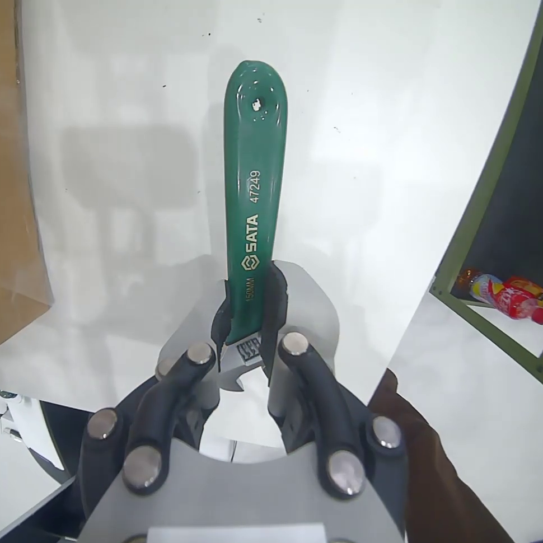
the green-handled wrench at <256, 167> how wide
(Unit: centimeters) My estimate is 2.1 cm.
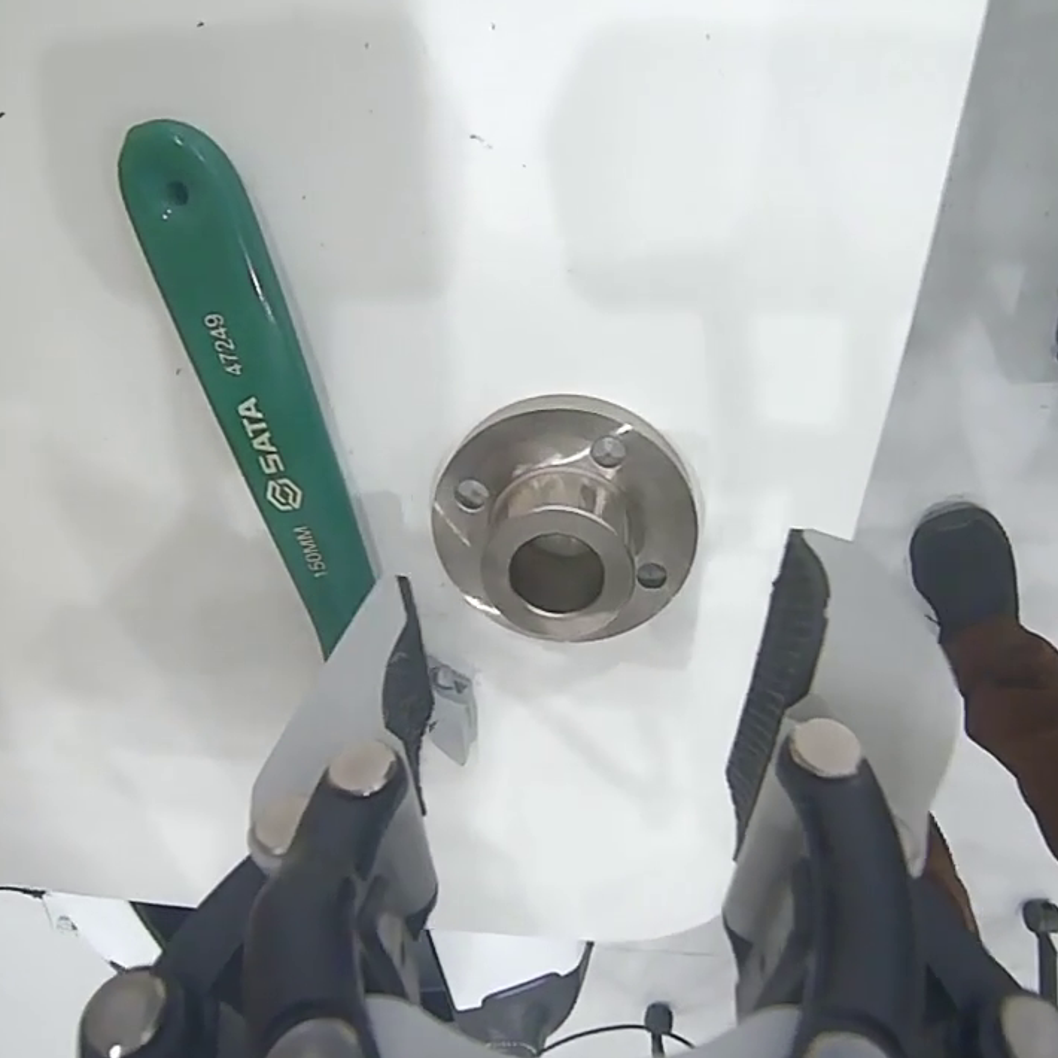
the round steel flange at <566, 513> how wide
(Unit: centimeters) My estimate is 5.6 cm.
